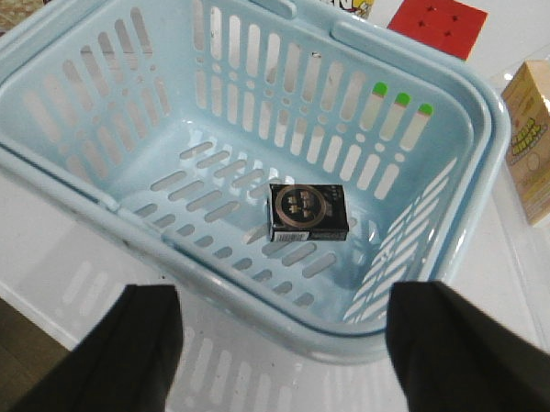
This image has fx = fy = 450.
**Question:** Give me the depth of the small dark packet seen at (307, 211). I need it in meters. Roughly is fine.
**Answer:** It's about 0.42 m away.

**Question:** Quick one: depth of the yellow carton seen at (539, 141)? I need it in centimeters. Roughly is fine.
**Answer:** Roughly 44 cm from the viewpoint.

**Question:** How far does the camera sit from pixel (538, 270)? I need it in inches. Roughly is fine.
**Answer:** Somewhere near 18 in.

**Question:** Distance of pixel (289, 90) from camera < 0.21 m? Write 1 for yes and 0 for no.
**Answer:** 0

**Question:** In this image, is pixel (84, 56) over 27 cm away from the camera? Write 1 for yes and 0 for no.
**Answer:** 1

